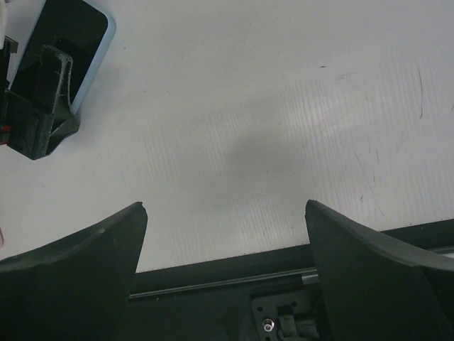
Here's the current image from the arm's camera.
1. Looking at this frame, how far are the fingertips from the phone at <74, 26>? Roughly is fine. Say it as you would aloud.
twenty-eight centimetres
